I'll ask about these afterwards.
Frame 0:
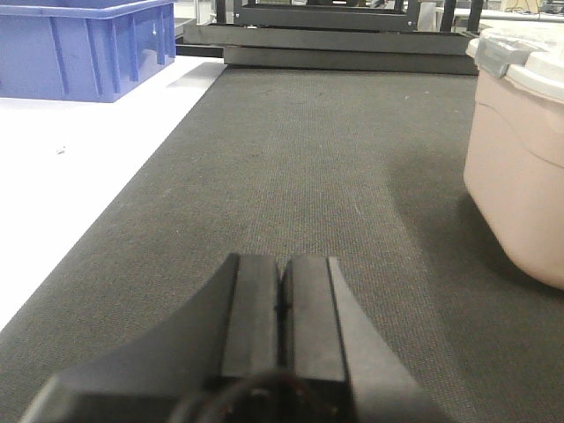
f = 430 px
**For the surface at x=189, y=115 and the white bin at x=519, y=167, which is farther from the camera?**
The surface at x=189, y=115

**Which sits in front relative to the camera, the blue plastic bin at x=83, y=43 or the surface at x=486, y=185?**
The surface at x=486, y=185

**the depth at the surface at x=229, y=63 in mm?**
1007 mm

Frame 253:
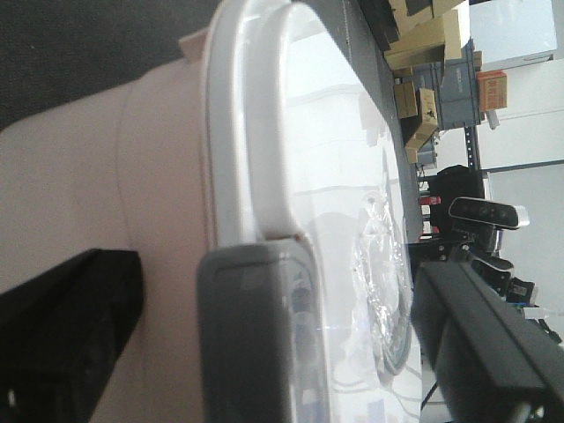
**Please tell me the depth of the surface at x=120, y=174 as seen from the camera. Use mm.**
127 mm

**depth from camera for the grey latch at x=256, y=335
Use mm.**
71 mm

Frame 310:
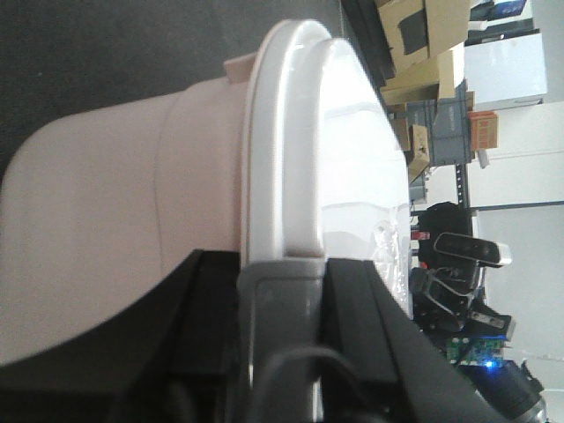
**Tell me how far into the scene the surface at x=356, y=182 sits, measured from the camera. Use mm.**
179 mm

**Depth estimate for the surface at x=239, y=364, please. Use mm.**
92 mm

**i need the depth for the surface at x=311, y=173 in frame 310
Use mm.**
111 mm

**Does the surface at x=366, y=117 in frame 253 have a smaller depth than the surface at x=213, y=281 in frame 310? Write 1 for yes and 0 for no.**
0

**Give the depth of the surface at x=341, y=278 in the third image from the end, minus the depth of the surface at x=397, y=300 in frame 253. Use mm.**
-99 mm

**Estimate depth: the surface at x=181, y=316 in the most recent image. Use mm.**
84 mm

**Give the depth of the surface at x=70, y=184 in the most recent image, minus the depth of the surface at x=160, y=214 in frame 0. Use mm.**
-238 mm

